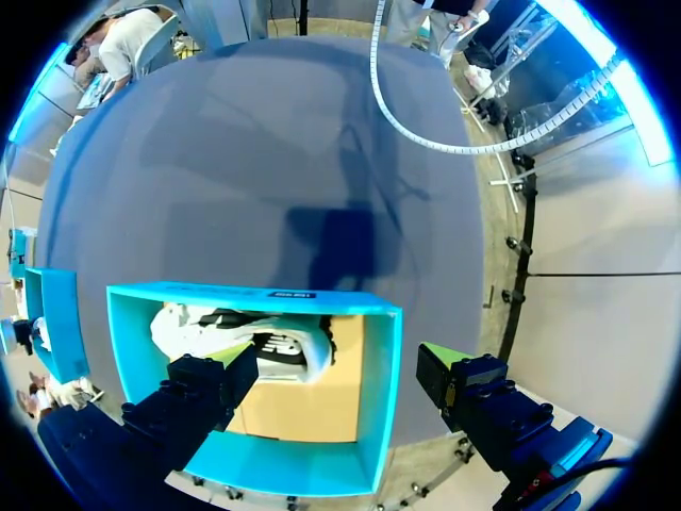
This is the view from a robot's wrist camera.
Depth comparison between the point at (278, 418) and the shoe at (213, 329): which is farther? point at (278, 418)
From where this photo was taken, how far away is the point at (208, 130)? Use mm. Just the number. 335
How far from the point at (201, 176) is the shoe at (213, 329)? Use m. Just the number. 0.269
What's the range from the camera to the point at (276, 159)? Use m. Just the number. 0.344
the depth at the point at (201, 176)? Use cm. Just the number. 33.1
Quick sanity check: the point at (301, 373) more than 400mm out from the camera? no
